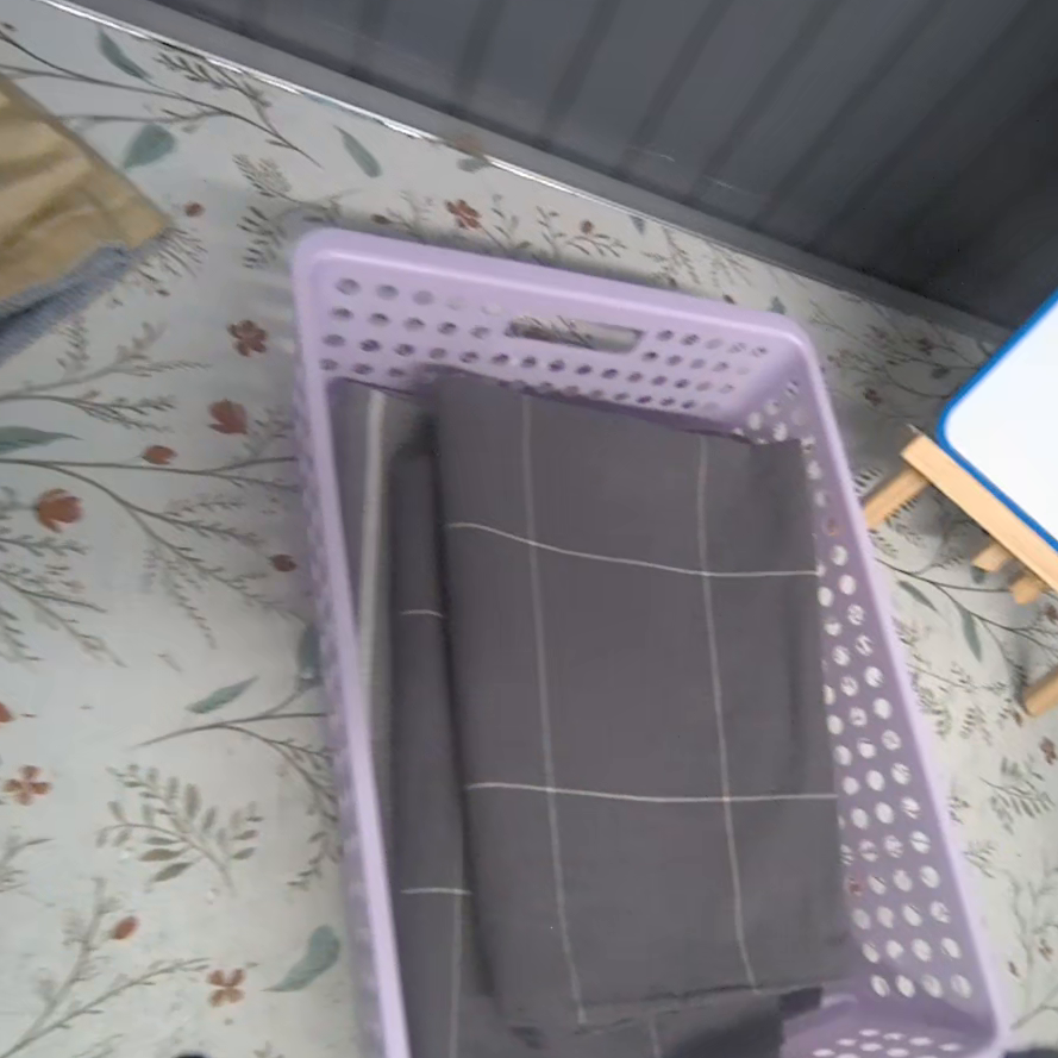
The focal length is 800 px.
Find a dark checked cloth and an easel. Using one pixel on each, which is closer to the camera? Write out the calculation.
Dark checked cloth: at (627, 537), depth ≈ 35.7 cm
Easel: at (930, 473), depth ≈ 43.8 cm
Comparison: 35.7 < 43.8
Closer to the camera: dark checked cloth
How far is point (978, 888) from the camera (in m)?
0.464
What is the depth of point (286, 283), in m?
0.376
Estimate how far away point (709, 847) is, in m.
0.336
